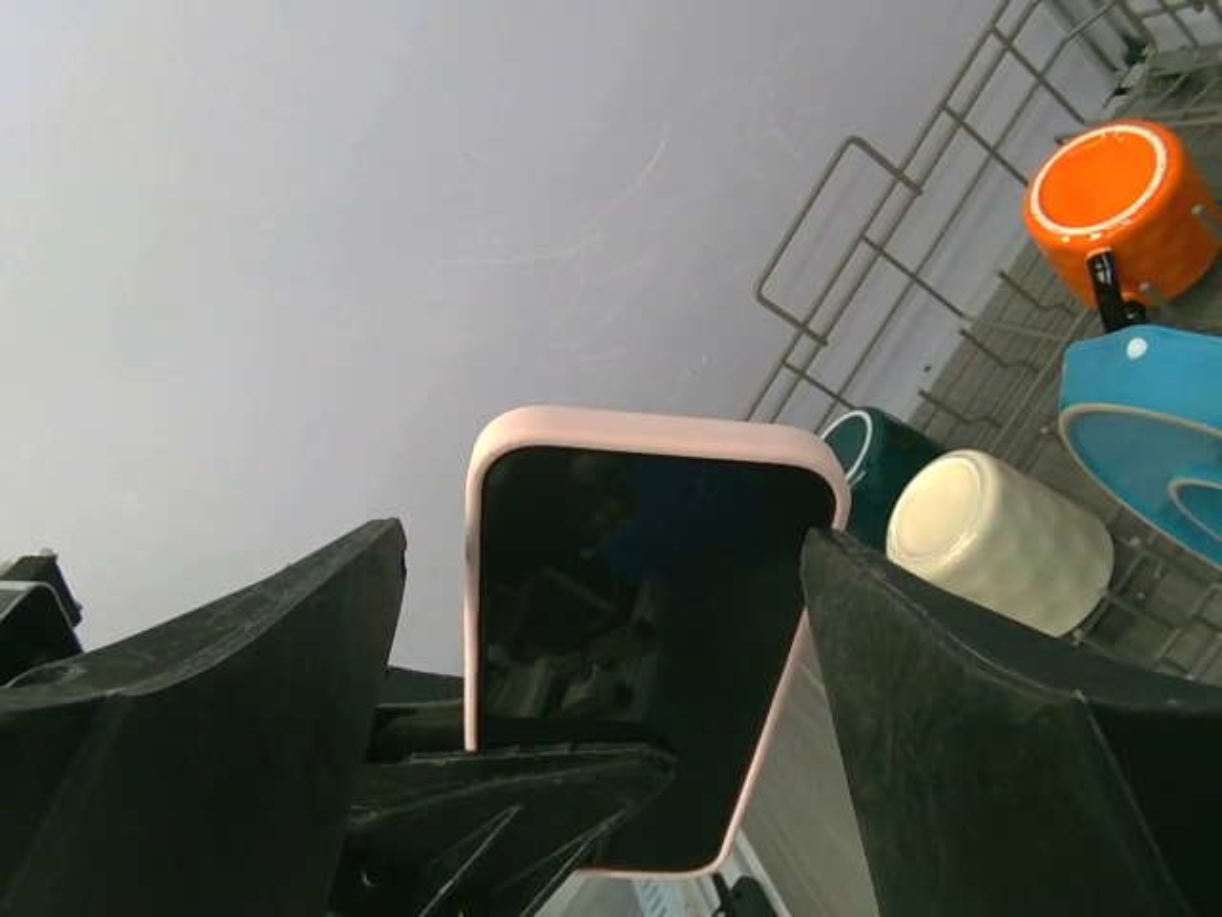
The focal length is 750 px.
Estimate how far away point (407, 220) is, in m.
0.546
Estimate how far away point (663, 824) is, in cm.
19.9
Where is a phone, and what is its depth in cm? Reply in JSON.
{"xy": [634, 539], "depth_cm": 14.8}
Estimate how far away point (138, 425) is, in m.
0.545
